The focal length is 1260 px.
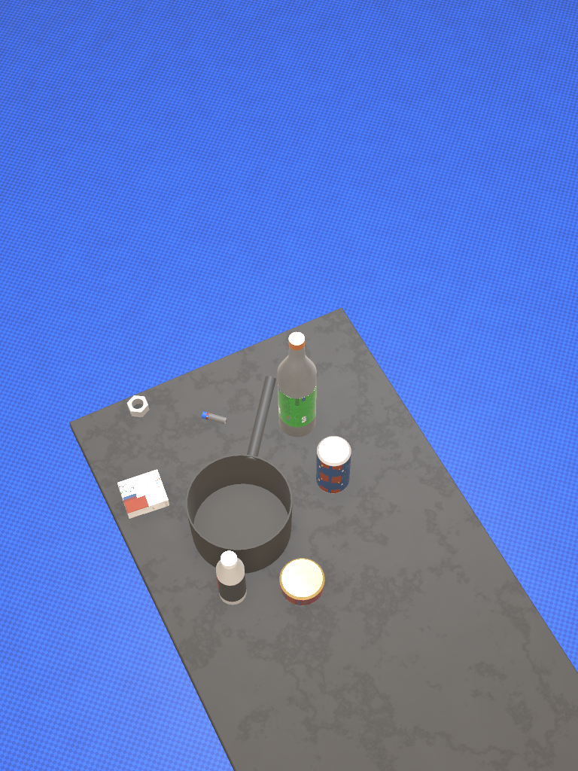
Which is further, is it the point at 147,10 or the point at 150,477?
the point at 147,10

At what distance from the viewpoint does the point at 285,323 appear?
11.794ft

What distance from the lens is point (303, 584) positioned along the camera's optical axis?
7.739 feet

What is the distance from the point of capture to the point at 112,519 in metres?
3.273

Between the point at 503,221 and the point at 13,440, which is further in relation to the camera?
the point at 503,221

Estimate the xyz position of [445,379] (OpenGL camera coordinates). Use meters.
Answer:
(0.432, 0.018, -3.491)

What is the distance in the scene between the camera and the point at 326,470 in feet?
7.934

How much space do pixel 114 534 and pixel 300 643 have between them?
1034 millimetres

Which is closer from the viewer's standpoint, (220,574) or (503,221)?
(220,574)

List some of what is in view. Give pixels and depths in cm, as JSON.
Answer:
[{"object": "battery", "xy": [214, 418], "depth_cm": 257.7}, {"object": "bottle", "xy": [296, 389], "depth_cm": 241.1}]

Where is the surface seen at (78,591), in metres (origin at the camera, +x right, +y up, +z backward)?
(-0.528, -0.517, -3.169)

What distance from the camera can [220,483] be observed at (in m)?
2.483

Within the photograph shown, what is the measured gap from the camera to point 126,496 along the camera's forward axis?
8.102ft

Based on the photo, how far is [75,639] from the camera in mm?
3102

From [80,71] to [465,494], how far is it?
6.322ft

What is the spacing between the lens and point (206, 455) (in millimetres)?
2546

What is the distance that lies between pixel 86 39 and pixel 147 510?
7.437ft

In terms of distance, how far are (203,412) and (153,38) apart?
204.8 centimetres
